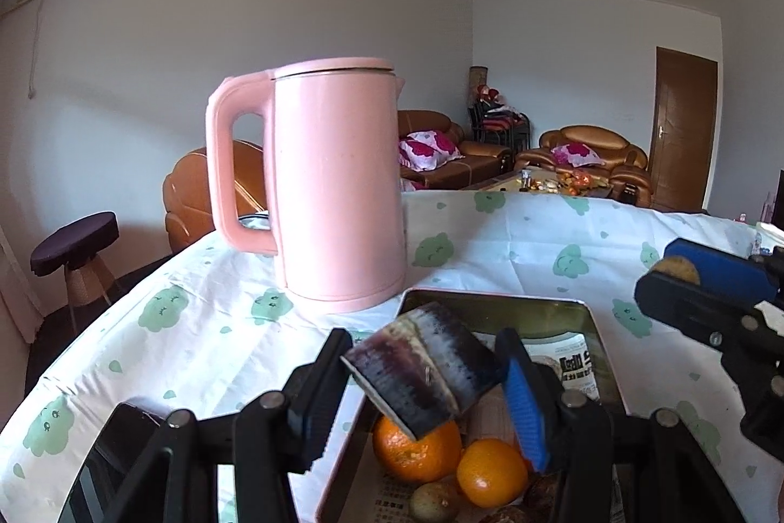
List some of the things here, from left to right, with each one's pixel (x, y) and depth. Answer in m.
1. brown leather sofa: [188, 217]; 1.372 m
2. pink electric kettle: [335, 238]; 0.284 m
3. brown leather sofa: [480, 161]; 3.119 m
4. small brown round fruit: [539, 498]; 0.123 m
5. brown leather sofa: [625, 165]; 3.076 m
6. small brown round fruit: [680, 267]; 0.103 m
7. brown wooden door: [682, 145]; 3.055 m

